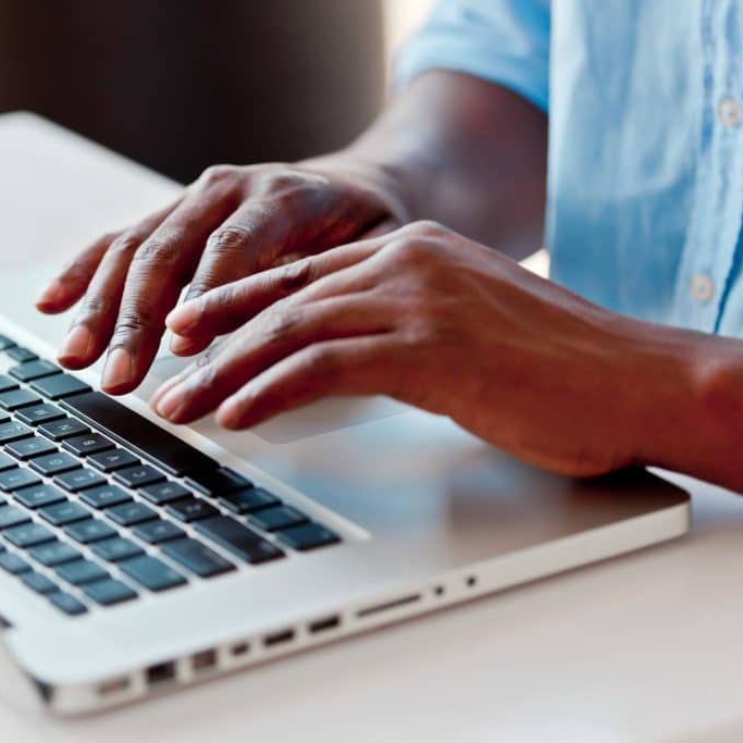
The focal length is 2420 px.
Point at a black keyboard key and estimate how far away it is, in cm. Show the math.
Location: (140, 433)
Edge pixels: (71, 396), (210, 469)
Span in the image = √((210 − 71)² + (469 − 396)²) = 157 px
Physical span ≈ 5.9 cm
Depth = focal length × physical span / span in the image = 2420 × 5.9 / 157 = 90.9 cm
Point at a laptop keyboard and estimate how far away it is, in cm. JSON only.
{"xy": [67, 473], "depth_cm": 87.2}
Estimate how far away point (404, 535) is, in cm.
82.6
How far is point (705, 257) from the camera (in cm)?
115.9
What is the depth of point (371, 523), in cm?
83.3
